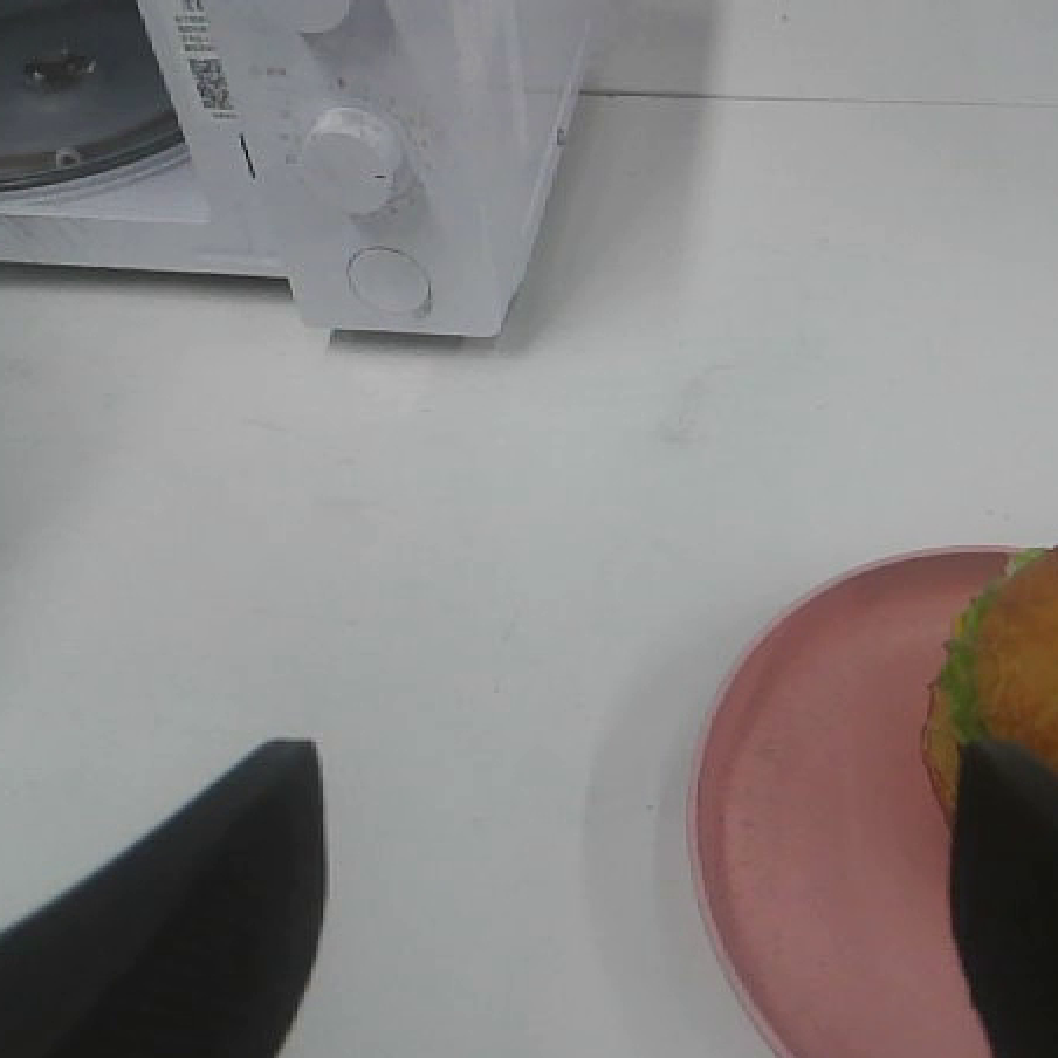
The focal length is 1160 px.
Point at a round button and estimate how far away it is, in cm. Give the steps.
Position in the image: (389, 279)
Opposite edges: (349, 280), (429, 280)
Size in the image = 429 − 349 = 80 px
Real size ≈ 3.6 cm
Distance = focal length × real size ÷ size in the image = 1160 × 3.6 ÷ 80 = 52.2 cm
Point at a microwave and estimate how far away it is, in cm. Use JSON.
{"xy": [356, 150], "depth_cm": 44.6}
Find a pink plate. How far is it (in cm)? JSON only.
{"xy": [820, 832], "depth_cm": 37.1}
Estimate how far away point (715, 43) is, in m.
0.746
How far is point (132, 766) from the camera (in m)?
0.403
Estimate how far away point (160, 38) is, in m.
0.441
